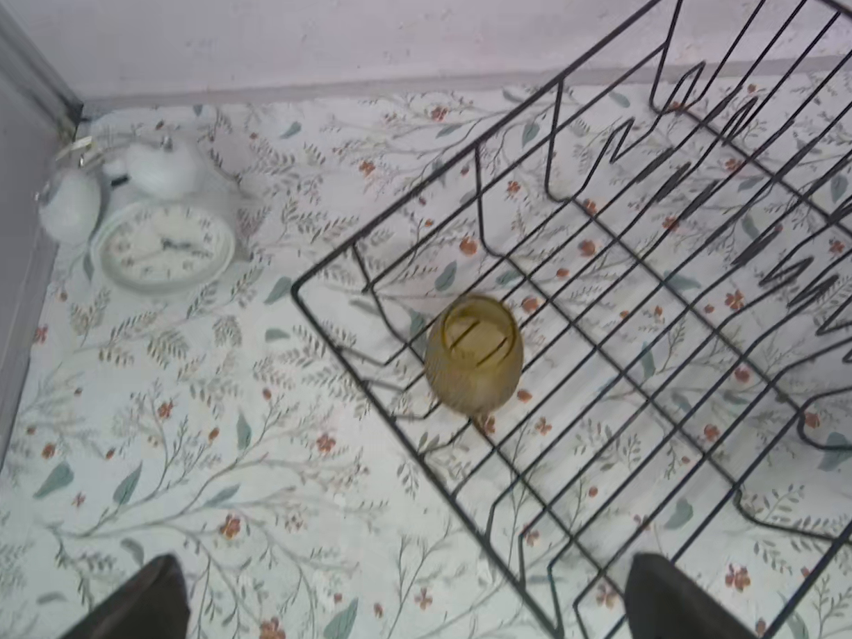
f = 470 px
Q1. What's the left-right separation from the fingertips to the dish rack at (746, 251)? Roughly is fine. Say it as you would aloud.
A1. Right: eleven inches

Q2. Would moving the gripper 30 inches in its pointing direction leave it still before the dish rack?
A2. No

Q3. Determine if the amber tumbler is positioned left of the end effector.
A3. No

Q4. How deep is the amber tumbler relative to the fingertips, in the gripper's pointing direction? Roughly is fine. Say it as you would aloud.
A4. Seven inches

